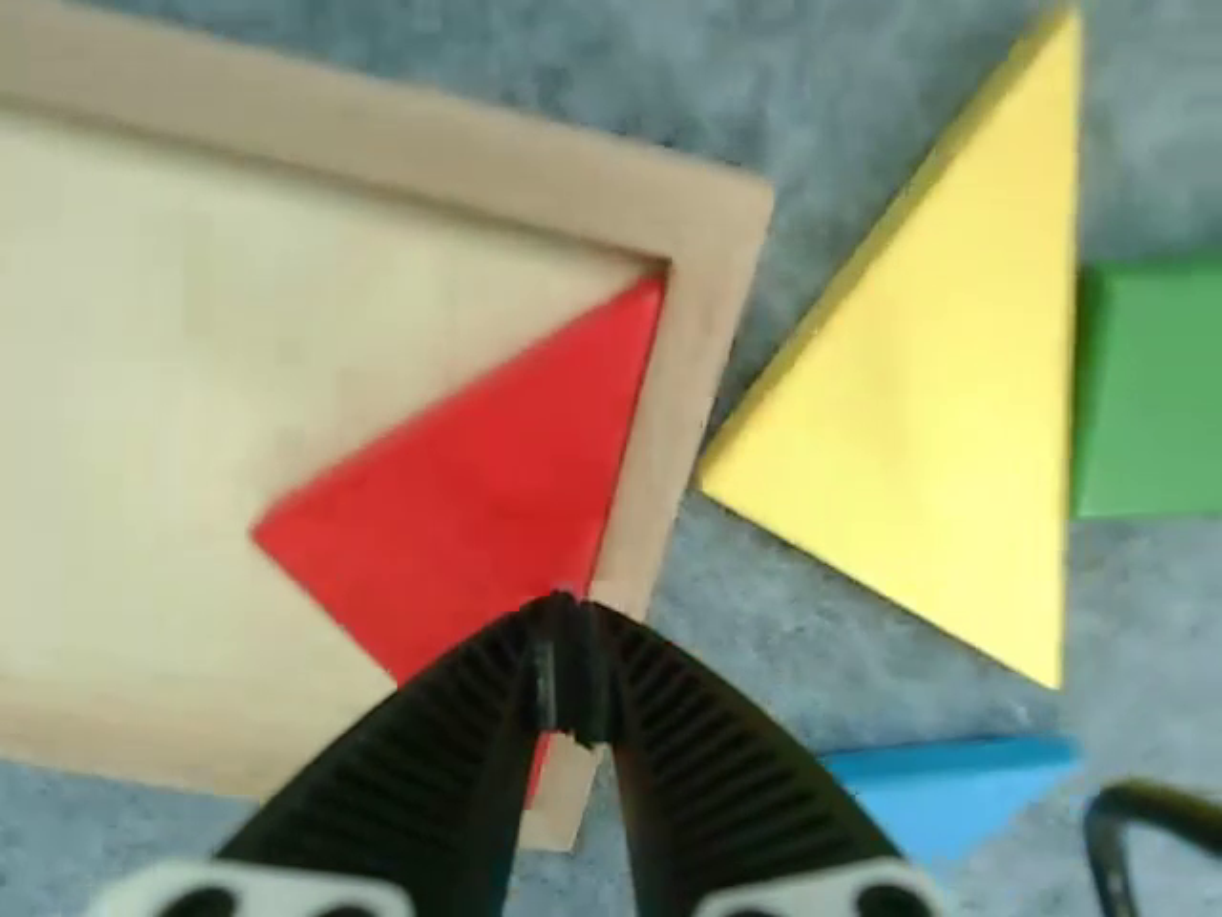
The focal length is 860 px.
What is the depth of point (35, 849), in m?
0.172
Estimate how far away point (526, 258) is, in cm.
10.9
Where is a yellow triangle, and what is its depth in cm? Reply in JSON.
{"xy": [934, 384], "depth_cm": 10.9}
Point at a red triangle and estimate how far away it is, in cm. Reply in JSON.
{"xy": [476, 497], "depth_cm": 12.0}
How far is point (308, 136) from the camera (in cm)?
9.5
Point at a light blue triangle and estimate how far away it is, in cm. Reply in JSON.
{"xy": [934, 793], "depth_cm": 14.8}
